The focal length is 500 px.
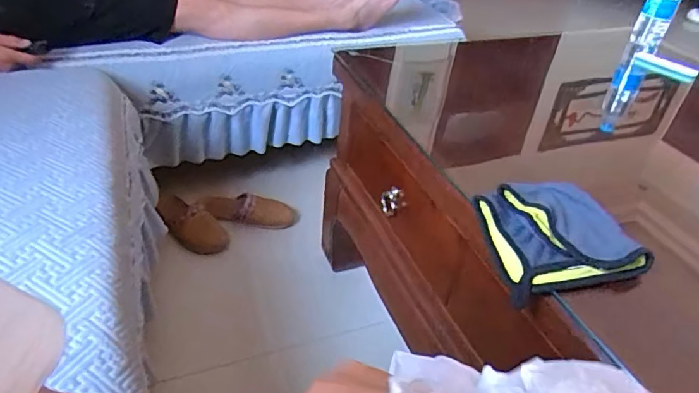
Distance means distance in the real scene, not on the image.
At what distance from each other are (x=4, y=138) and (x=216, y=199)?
615mm

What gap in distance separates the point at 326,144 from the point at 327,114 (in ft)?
0.34

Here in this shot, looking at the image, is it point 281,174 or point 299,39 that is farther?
point 281,174

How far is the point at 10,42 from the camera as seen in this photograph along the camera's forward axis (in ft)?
3.27

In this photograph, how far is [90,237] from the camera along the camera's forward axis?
0.69 m

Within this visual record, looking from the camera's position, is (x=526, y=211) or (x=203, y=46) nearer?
(x=526, y=211)

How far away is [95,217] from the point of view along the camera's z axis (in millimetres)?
717

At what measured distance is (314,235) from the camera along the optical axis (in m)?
1.40

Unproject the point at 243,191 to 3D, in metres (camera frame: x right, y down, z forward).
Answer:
(-0.302, -0.014, 1.434)

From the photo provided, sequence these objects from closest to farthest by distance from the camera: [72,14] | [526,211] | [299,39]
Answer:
[526,211] < [72,14] < [299,39]

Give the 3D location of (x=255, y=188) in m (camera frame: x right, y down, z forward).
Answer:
(-0.269, -0.023, 1.438)

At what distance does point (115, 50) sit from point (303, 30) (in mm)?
444

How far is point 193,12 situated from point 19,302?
1.01 m

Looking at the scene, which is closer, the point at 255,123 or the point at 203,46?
the point at 203,46

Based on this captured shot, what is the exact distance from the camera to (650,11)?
1.08 m

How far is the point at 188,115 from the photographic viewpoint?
4.057ft

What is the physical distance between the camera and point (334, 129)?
1.46 meters

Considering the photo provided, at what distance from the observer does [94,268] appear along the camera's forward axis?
652mm

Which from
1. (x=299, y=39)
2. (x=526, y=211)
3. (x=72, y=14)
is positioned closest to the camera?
(x=526, y=211)

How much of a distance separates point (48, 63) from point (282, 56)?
0.52 m

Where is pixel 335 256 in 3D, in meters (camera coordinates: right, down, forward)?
(-0.033, 0.147, 1.227)

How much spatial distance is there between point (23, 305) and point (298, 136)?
3.800ft

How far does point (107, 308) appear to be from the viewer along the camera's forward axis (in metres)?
0.61
